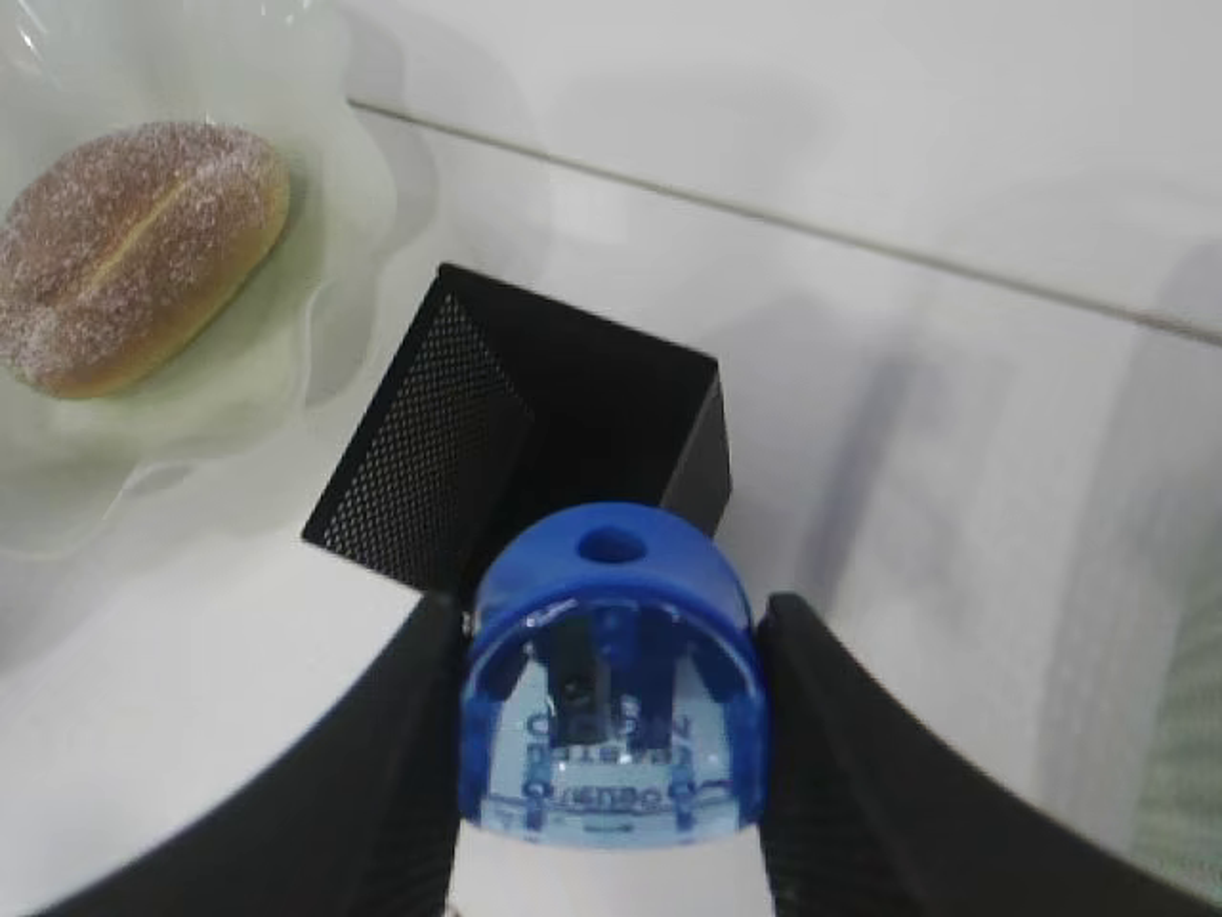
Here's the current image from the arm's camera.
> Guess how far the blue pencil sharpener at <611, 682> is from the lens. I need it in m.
0.096 meters
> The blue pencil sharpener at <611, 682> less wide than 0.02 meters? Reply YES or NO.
NO
